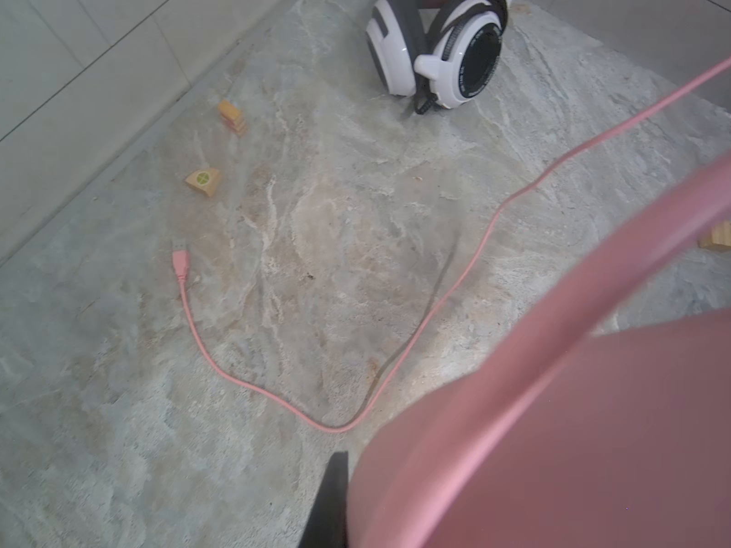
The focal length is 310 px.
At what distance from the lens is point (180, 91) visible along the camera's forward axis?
42.7 centimetres

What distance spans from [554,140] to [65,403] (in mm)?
638

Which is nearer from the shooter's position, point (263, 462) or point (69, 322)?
point (263, 462)

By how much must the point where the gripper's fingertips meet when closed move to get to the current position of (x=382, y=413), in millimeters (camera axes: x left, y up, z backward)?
(-23, -79, -219)

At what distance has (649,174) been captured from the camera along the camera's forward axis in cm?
41.8

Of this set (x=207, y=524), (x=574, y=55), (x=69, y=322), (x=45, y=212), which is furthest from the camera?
(x=574, y=55)

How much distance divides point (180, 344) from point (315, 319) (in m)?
0.145

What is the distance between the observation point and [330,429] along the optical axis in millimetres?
302

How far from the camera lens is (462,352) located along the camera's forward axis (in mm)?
334

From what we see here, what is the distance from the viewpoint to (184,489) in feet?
0.907

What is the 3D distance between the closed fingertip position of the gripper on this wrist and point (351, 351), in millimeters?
237

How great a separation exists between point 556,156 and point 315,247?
32.9 cm

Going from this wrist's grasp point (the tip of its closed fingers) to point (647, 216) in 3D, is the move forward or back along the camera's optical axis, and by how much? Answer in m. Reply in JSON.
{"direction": "back", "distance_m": 0.030}

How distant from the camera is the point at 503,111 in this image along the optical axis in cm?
43.4

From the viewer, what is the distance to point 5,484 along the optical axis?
266 millimetres

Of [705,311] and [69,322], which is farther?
[705,311]

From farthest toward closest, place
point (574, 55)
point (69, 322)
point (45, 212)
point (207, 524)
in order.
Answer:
point (574, 55)
point (45, 212)
point (69, 322)
point (207, 524)

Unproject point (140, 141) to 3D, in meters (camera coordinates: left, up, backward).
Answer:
(0.291, 0.159, -0.389)

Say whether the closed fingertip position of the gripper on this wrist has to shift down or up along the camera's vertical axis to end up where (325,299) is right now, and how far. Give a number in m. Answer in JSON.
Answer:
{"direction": "up", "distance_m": 0.028}

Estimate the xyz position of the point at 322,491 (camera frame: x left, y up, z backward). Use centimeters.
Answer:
(1.1, -5.2, -7.5)

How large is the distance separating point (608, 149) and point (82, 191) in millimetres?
676

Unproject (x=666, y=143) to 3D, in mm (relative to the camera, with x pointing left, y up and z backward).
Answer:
(-390, 158, -434)

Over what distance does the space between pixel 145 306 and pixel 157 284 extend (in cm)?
2.5

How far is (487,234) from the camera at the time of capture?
0.376 metres

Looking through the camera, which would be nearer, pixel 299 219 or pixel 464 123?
pixel 299 219

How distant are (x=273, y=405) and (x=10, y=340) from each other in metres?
0.295

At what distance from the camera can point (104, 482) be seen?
0.273 metres
